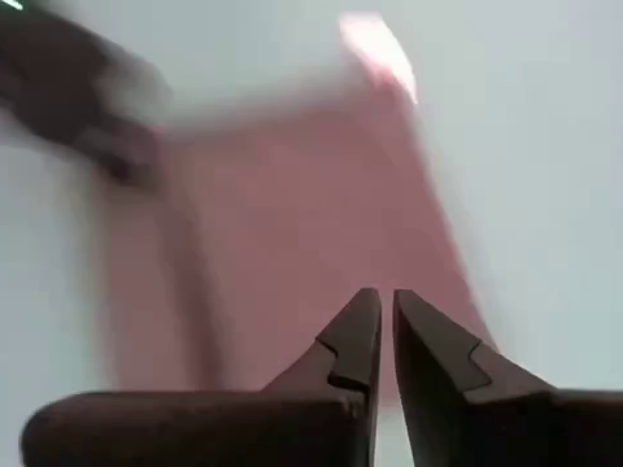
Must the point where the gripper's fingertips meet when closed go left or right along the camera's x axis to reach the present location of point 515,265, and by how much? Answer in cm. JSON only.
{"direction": "right", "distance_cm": 12.7}

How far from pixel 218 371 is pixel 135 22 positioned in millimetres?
296

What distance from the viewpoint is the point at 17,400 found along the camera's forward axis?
289 millimetres

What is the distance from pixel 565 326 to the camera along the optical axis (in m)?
0.275

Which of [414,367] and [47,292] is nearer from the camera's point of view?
[414,367]

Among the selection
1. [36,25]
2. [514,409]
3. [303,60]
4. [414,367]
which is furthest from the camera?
[303,60]

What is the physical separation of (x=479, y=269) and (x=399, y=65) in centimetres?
17.8

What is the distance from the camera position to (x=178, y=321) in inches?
11.63

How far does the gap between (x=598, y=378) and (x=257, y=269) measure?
0.242 meters

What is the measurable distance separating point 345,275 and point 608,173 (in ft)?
0.706

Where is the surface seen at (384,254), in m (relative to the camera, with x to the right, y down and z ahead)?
(0.053, 0.015, 0.298)

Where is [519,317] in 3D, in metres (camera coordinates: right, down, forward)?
(0.144, 0.058, 0.279)

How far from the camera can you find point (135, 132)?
0.319 metres

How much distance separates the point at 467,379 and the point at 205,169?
0.963 feet

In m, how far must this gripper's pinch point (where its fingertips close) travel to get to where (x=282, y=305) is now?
0.192

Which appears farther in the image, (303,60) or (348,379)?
(303,60)

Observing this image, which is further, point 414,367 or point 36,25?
point 36,25

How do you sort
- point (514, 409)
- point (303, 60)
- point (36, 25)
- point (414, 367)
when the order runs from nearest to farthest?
point (514, 409) → point (414, 367) → point (36, 25) → point (303, 60)

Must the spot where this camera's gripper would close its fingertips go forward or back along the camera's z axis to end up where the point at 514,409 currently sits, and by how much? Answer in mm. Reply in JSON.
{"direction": "back", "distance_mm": 65}

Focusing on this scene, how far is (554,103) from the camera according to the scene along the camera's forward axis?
1.058ft

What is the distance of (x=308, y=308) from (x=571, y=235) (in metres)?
0.198

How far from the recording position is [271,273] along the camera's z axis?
0.984 feet

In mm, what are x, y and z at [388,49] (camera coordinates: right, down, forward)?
(65, -153, 347)

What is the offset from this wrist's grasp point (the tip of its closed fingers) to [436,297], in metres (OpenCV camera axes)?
(0.069, 0.026, 0.179)

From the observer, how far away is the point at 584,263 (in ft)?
0.938

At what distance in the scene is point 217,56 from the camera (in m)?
0.352

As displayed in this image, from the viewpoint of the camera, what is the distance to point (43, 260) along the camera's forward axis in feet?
1.042
